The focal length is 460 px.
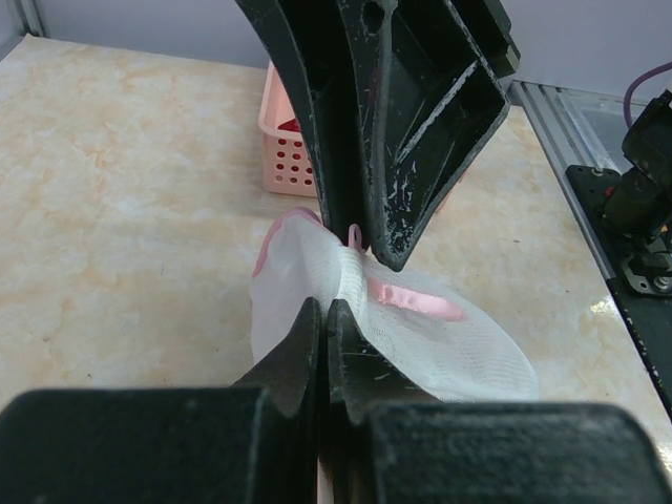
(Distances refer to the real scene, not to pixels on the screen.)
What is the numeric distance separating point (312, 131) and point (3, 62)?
592 mm

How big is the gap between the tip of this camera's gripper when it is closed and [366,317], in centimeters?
1.5

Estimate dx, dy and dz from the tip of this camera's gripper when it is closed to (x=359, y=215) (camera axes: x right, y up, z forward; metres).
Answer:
(0.012, 0.033, 0.021)

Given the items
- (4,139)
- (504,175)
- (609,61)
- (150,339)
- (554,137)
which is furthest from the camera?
(609,61)

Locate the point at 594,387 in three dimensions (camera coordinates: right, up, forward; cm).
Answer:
(21.8, -11.5, 38.4)

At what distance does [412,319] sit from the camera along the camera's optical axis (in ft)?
0.599

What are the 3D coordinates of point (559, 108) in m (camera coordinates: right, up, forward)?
(0.337, 0.217, 0.688)

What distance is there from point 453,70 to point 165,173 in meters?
0.375

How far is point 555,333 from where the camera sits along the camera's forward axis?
41.3 centimetres

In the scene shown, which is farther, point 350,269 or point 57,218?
point 57,218

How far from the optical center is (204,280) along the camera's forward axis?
1.279ft

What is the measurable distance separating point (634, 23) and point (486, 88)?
0.682 metres

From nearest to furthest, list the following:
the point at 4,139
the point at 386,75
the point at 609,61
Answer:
the point at 386,75
the point at 4,139
the point at 609,61

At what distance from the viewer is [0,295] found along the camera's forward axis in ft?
1.147

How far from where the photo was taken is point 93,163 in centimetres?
46.1

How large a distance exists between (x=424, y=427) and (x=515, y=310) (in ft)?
1.397

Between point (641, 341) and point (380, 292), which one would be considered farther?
point (641, 341)

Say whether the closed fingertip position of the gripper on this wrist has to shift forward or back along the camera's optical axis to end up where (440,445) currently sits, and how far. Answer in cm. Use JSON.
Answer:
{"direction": "back", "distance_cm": 11.8}

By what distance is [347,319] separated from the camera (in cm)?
12.2

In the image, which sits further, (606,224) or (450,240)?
(606,224)

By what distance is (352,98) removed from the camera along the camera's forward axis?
0.170 metres

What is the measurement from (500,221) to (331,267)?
399 millimetres

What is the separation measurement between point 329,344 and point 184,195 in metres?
0.387

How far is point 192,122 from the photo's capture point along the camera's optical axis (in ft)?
1.744

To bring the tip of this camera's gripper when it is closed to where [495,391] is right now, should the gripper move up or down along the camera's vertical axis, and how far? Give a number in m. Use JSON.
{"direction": "down", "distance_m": 0.041}

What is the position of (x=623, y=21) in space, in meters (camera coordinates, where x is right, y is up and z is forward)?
(0.418, 0.336, 0.662)

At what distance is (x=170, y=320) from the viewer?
1.179 feet
